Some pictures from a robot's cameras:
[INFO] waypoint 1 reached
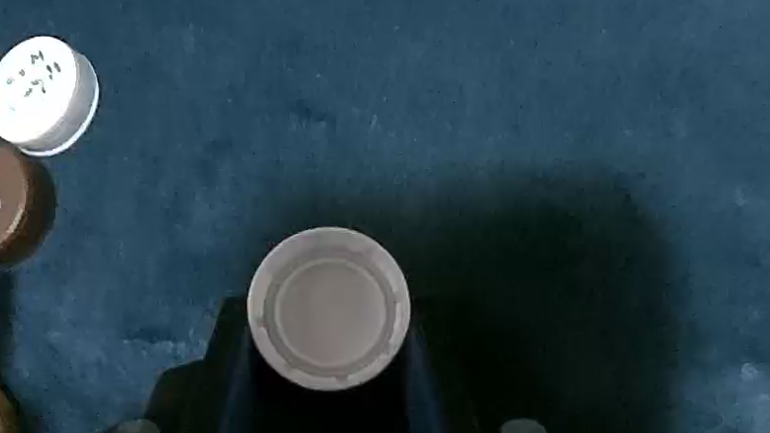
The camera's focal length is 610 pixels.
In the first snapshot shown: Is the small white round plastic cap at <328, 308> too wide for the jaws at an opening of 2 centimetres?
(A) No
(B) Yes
(B) Yes
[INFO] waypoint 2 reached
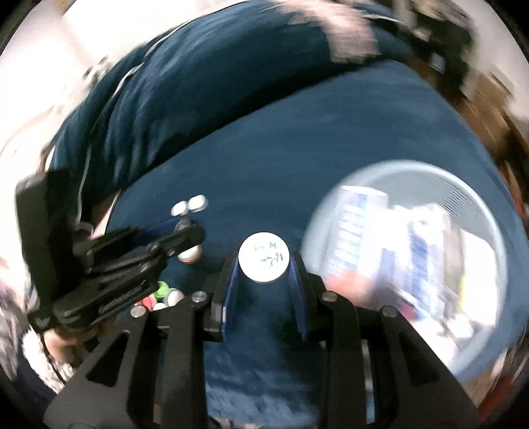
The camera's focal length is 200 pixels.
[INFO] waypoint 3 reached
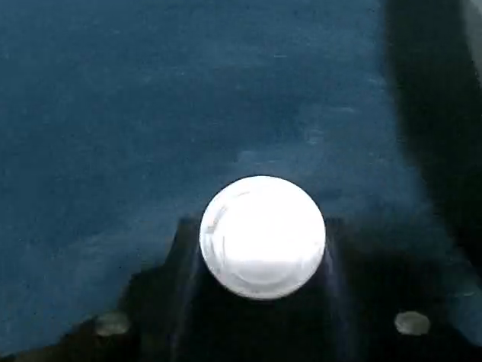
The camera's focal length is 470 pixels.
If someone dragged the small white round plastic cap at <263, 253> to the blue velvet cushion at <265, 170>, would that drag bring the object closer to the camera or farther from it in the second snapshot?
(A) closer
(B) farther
(B) farther
